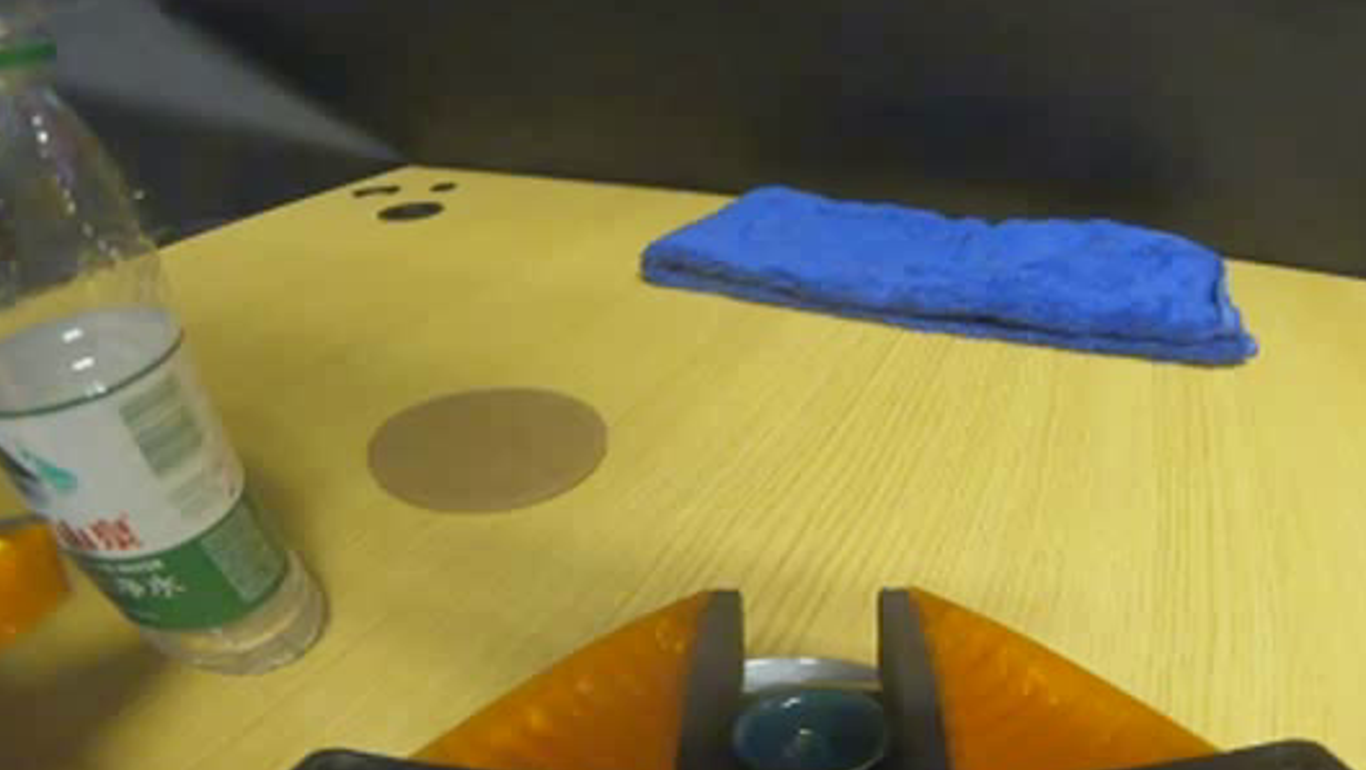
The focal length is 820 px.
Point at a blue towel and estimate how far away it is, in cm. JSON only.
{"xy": [1093, 285], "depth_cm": 46.0}
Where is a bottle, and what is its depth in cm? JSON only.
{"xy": [163, 505], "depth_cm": 15.6}
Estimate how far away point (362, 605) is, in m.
0.23
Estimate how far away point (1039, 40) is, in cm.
51.5
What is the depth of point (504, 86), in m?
0.67
